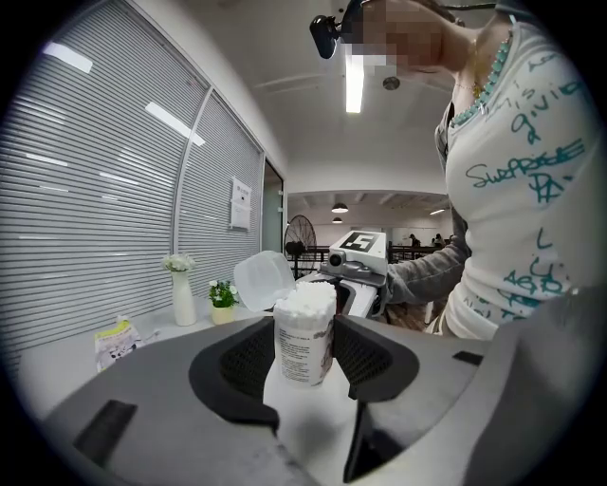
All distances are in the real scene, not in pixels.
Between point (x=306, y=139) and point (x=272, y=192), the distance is 150.0 cm.
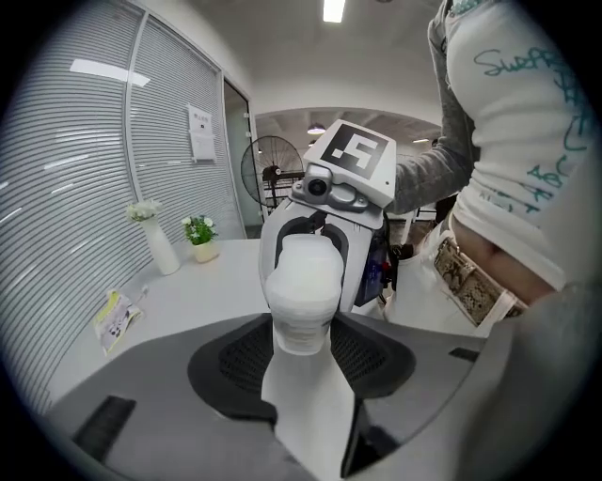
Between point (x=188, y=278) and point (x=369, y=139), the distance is 63.2 cm.
